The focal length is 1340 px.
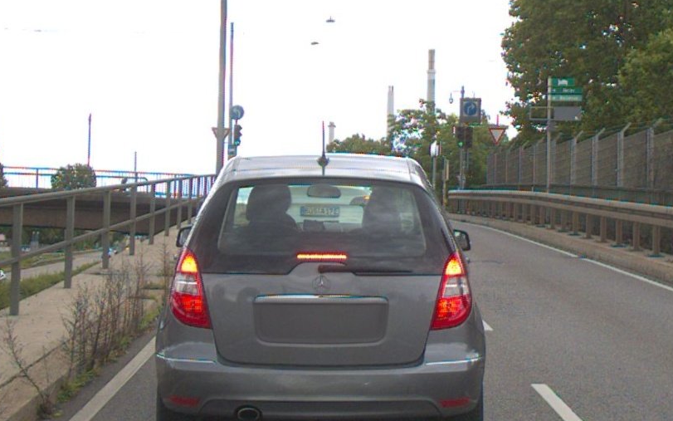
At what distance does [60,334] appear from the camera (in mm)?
10782

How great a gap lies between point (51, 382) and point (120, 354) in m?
2.23

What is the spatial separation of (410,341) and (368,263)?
43cm

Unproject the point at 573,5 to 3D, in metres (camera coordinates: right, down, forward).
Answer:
(6.52, -5.38, 36.62)

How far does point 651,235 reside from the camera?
2466 cm

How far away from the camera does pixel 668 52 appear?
1334 inches

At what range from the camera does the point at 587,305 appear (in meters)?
15.0

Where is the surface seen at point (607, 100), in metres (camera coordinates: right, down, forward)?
(8.37, -3.24, 41.05)

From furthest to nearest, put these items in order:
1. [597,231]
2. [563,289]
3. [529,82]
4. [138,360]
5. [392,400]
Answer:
[529,82]
[597,231]
[563,289]
[138,360]
[392,400]

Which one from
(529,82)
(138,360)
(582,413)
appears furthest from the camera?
(529,82)

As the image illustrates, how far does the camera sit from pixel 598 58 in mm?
38148

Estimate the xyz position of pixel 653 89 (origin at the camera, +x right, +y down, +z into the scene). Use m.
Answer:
(8.40, -3.05, 35.15)

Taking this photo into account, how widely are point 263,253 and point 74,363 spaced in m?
2.63

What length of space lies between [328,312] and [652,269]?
13898 millimetres

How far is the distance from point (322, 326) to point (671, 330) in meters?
7.09

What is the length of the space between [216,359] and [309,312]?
0.52m

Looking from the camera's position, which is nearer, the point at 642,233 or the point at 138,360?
the point at 138,360

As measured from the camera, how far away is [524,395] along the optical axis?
911cm

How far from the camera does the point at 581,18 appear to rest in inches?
1505

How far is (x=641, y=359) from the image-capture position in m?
10.9

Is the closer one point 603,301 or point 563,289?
point 603,301

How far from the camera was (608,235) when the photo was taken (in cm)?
2778

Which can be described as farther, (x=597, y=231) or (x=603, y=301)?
(x=597, y=231)
